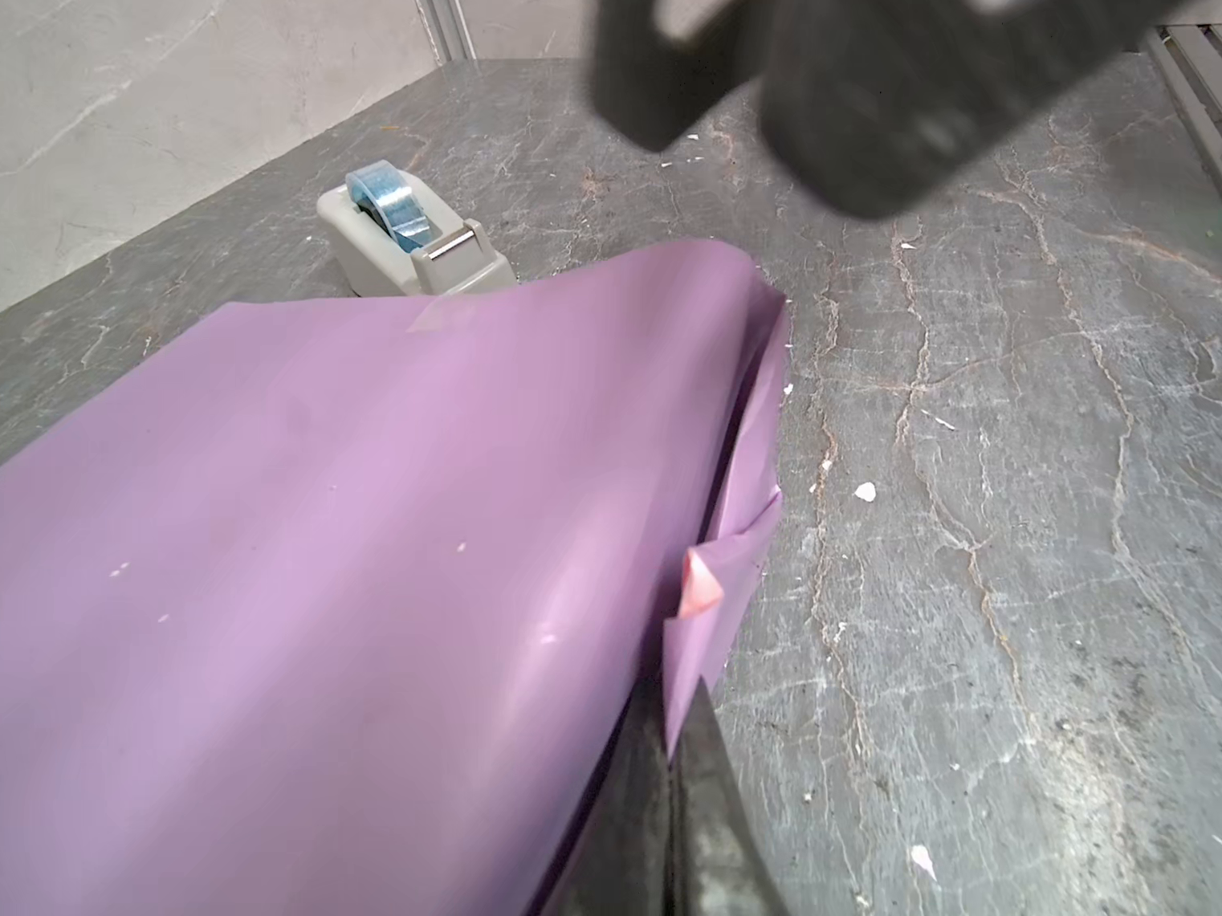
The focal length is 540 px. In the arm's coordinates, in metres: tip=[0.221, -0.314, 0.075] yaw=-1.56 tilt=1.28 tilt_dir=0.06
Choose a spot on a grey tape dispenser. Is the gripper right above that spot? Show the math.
Grey tape dispenser: pixel (409, 239)
Going straight down, the gripper lands at: (666, 720)
Offset right in the picture ≈ -0.138 m
Offset up in the picture ≈ 0.229 m
Picture right, in the arm's axes = (cos(yaw), sin(yaw)) = (cos(-1.56), sin(-1.56)) = (0.011, -1.000)
Picture up, in the arm's axes = (-sin(yaw), cos(yaw)) = (1.000, 0.011)
Move = offset right × picture right + offset up × picture up = -0.138 × (0.011, -1.000) + 0.229 × (1.000, 0.011) = (0.227, 0.141) m
New position = tip + move = (0.221, -0.314) + (0.227, 0.141) = (0.448, -0.173) m
Length of the move = √(0.227² + 0.141²) = 0.267 m
Lined up (within 0.02 m)? 0.267 ≥ 0.02, so no
